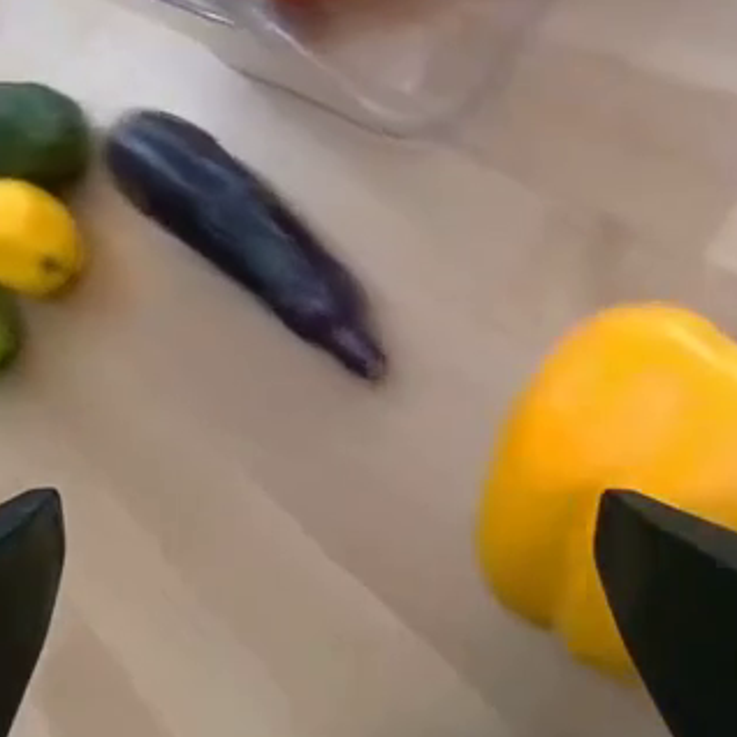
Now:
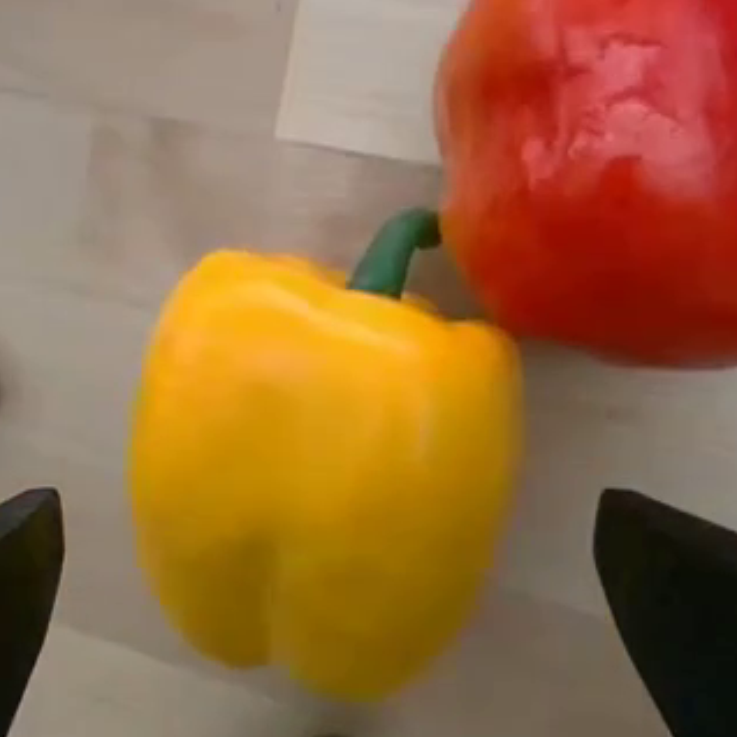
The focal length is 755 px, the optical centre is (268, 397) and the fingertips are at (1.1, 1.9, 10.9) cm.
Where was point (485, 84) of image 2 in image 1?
out of view
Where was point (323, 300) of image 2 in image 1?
[721, 347]
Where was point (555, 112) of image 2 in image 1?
out of view
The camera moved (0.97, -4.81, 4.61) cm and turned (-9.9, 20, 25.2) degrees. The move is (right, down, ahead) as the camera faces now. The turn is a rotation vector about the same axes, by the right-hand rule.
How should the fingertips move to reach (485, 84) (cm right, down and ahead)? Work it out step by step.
Same point in image 1: out of view, so can't triangulate
Depth by eye ≈ 11.6 cm
Right of the camera = (x − centre x) × depth ÷ focal length = (485 − 268) × 11.6 ÷ 755 = 3.3 cm
Down from the camera = (y − centre y) × depth ÷ focal length = (84 − 397) × 11.6 ÷ 755 = -4.8 cm
From the fingertips = (right, down, depth) − fingertips = (3.3, -4.8, 11.6) − (1.1, 1.9, 10.9) = (2.2, -6.7, 0.7) cm
Is that point where the fingertips would close? no
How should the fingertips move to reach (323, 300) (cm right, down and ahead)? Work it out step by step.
Same point in image 1: (721, 347)
Lens distortion: small
Without the rotation = (721, 347) rotated by (9.9, -20, -25.2) degrees = (349, 109)
Disparity in y = 109 − 300 = -191 px
Pixels from centre = 109 − 397 = -288 px
Depth = (focal length × move down − pixels from centre × move ahead) ÷ disparity = (755 × (-4.81) − (-288) × 4.61) ÷ (-191) = (-3631.55 − (-1327.68)) ÷ (-191) = -2303.87 ÷ (-191) = 12.1 cm
Right of the camera = (x − centre x) × depth ÷ focal length = (323 − 268) × 12.1 ÷ 755 = 0.9 cm
Down from the camera = (y − centre y) × depth ÷ focal length = (300 − 397) × 12.1 ÷ 755 = -1.6 cm
From the fingertips = (right, down, depth) − fingertips = (0.9, -1.6, 12.1) − (1.1, 1.9, 10.9) = (-0.2, -3.5, 1.2) cm
Is that point where the fingertips would close? no
